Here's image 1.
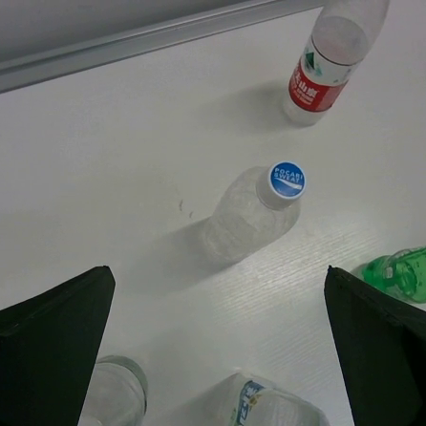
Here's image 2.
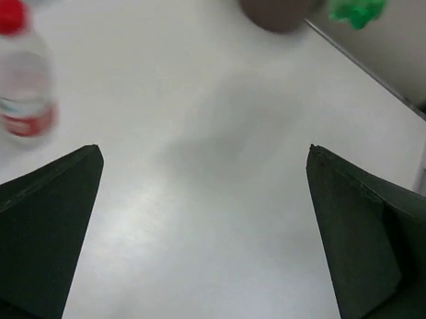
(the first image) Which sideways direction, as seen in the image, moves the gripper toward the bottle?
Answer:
right
